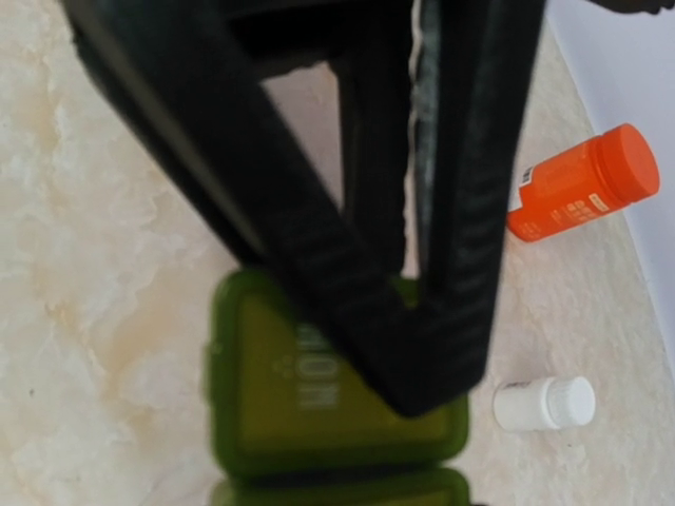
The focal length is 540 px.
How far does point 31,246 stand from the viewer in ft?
0.69

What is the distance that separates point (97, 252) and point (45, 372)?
56 millimetres

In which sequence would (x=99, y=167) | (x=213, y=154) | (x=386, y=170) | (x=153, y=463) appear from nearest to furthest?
(x=213, y=154)
(x=386, y=170)
(x=153, y=463)
(x=99, y=167)

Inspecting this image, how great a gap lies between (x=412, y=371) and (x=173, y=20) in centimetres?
5.8

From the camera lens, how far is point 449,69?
7.0 cm

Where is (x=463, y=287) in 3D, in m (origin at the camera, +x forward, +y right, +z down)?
(0.080, 0.020, 0.005)

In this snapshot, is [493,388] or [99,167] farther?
[493,388]

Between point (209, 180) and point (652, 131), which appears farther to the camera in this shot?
point (652, 131)

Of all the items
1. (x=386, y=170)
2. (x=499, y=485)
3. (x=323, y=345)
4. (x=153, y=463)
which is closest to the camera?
(x=323, y=345)

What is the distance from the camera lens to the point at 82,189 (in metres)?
0.23

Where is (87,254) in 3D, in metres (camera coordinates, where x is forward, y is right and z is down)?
(0.223, -0.107, 0.000)

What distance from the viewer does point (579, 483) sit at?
363 mm

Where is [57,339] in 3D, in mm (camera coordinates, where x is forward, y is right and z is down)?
(206, -113, 36)

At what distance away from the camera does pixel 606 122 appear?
0.56 meters

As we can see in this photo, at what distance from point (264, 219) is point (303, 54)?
0.04m

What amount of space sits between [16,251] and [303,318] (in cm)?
18.0

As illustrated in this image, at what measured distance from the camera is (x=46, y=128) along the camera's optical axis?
8.91 inches

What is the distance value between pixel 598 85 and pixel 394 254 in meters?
0.57

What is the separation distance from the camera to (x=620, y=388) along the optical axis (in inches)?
16.82

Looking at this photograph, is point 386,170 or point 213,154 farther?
point 386,170

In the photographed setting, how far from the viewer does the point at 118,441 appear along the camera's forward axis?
8.20 inches

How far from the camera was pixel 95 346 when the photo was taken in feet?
0.70
